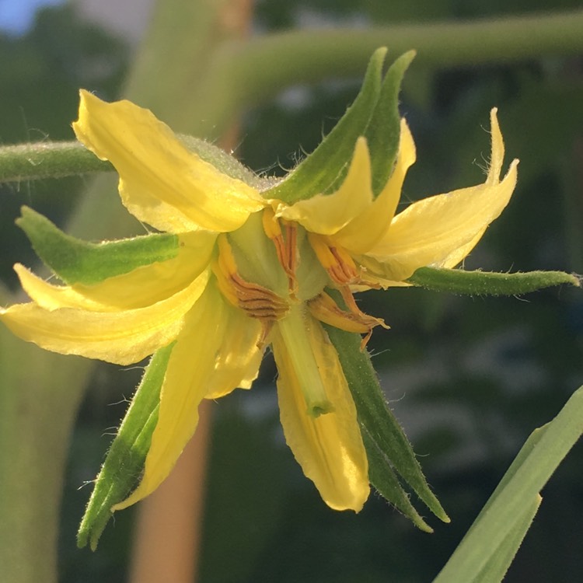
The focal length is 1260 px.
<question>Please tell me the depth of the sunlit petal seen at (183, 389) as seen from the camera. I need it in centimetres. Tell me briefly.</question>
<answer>6.6 cm from the camera.</answer>
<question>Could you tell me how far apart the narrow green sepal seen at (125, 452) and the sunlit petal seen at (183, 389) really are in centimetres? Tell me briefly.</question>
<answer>They're about 0.4 cm apart.</answer>
